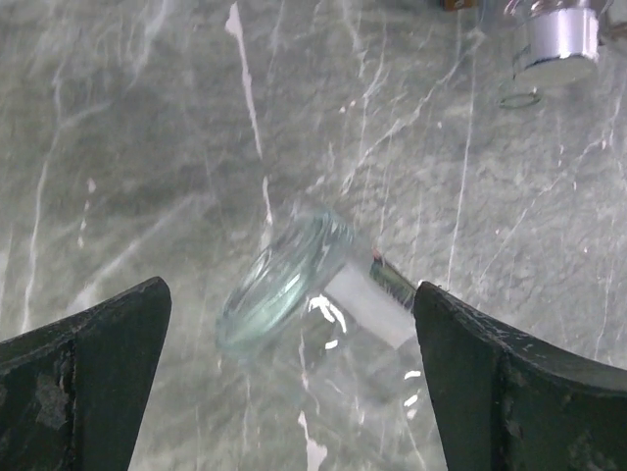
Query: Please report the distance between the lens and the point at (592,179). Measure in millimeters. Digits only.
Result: 449
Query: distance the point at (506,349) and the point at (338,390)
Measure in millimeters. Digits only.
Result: 223
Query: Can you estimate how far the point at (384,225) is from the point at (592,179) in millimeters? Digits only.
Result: 281
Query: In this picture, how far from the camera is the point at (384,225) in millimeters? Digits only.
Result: 318
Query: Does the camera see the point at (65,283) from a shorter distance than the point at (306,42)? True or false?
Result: True
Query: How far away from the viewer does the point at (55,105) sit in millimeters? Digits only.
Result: 220
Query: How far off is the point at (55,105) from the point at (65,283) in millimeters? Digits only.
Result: 94
